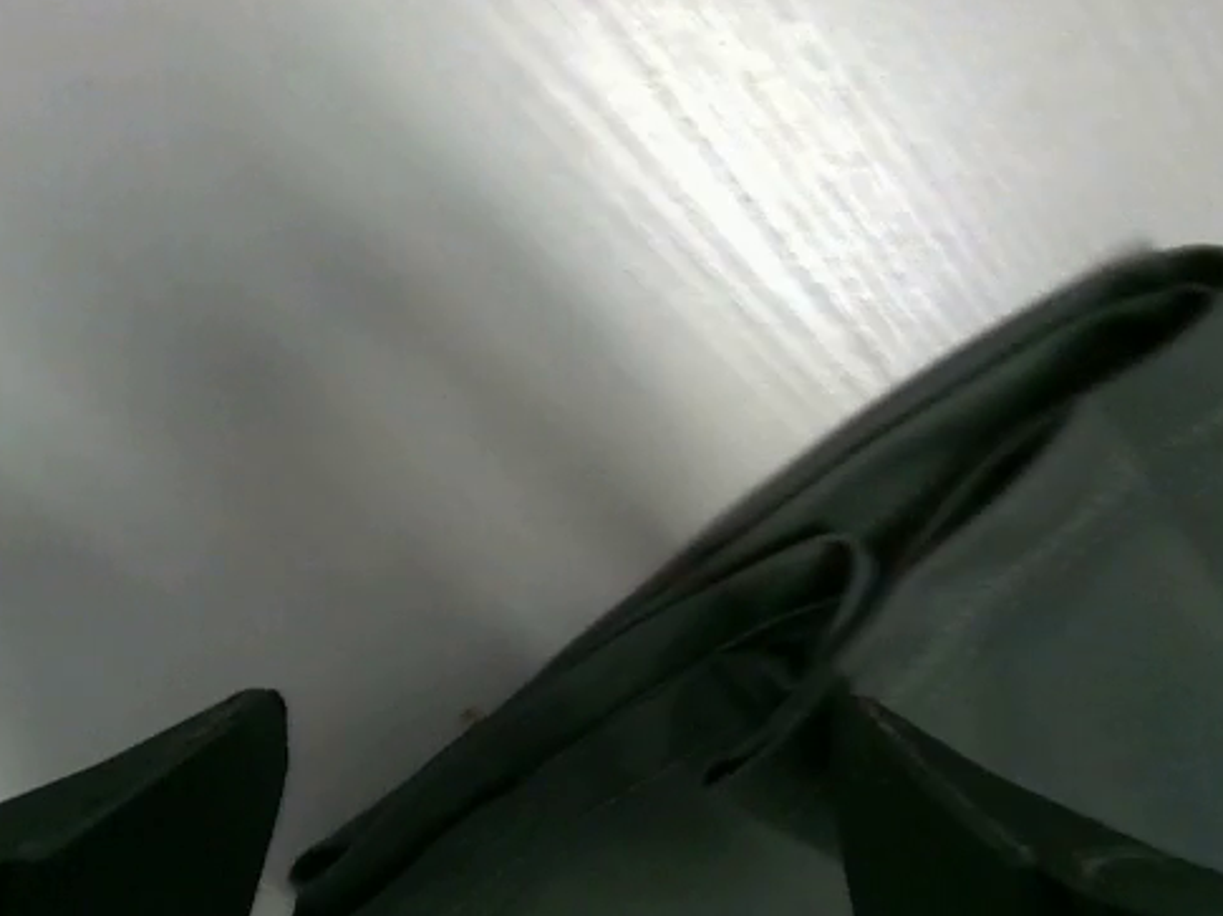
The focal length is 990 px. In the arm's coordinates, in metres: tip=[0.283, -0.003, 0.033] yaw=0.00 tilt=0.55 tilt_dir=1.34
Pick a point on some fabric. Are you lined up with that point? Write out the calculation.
Fabric: pixel (1065, 558)
Spot straight below the gripper: (542, 667)
Error right in the image ≈ 0.087 m
Error up in the image ≈ 0.017 m
Image right, in the arm's axes = (cos(yaw), sin(yaw)) = (cos(0.00), sin(0.00)) = (1.000, 0.000)
Image up, in the arm's axes = (-sin(yaw), cos(yaw)) = (0.000, 1.000)
Move = error right * image right + error up * image up = 0.087 * (1.000, 0.000) + 0.017 * (0.000, 1.000) = (0.087, 0.017) m
New position = tip + move = (0.283, -0.003) + (0.087, 0.017) = (0.370, 0.014) m
Distance to move = sqrt(0.087^2 + 0.017^2) = 0.089 m
Lined up (within 0.02 m)? 0.089 >= 0.02, so no
